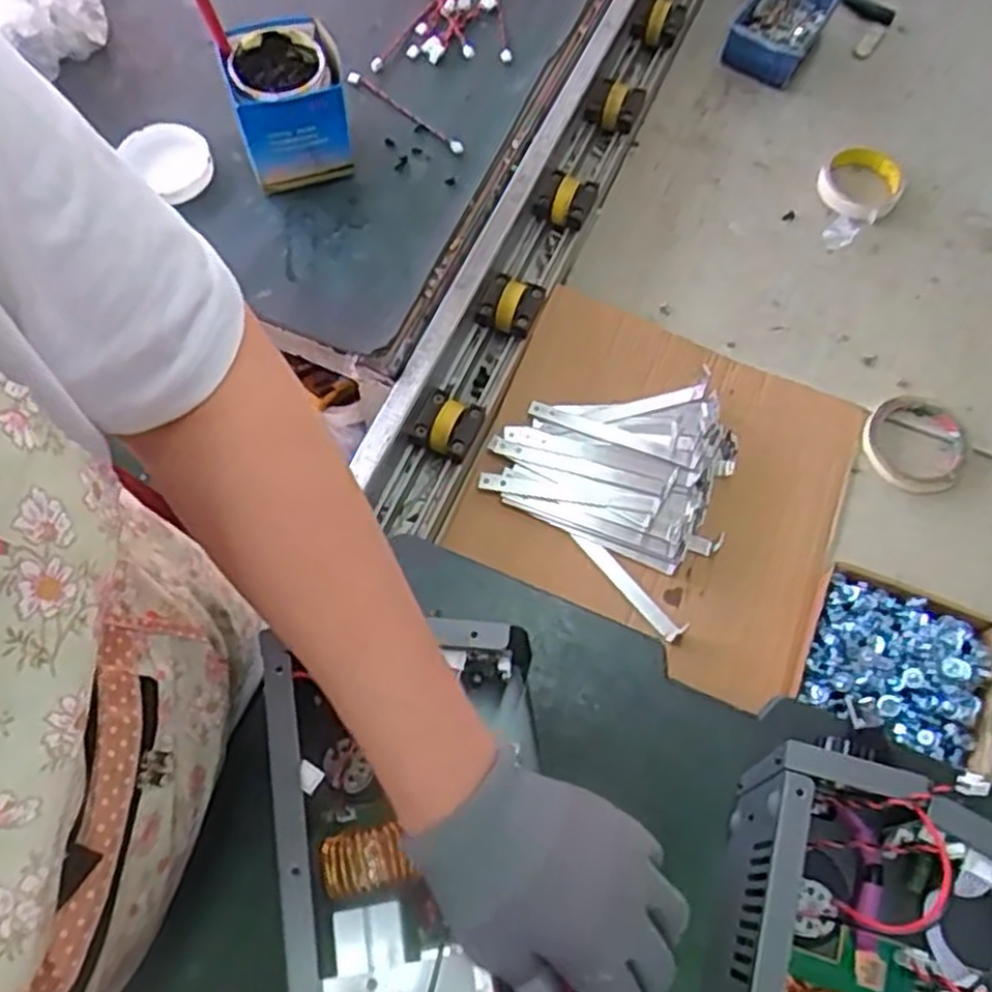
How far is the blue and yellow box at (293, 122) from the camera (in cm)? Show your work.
Endpoints: (270, 19), (309, 186)
Physical size ≈ 15.8 cm
Size in the image = √((309 - 270)² + (186 - 19)²) = 171 px
Focal length ≈ 820 px
Depth = focal length · physical size / size in the image = 820 · 15.8 / 171 = 75.8 cm
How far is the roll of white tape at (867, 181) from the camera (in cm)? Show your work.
Endpoints: (816, 185), (905, 185)
Physical size ≈ 9.9 cm
Size in the image = 905 - 816 = 89 px
Depth = focal length · physical size / size in the image = 820 · 9.9 / 89 = 91.2 cm
